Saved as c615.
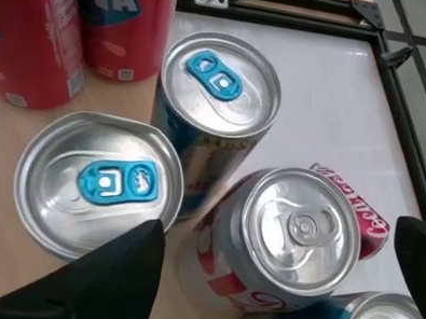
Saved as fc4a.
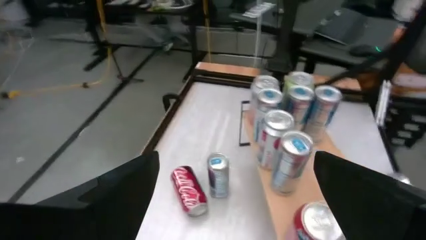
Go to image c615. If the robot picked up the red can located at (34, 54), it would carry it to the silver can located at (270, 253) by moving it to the right in the frame.
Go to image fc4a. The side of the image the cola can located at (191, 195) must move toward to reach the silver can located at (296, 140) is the right.
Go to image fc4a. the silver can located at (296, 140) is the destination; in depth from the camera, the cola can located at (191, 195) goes closer
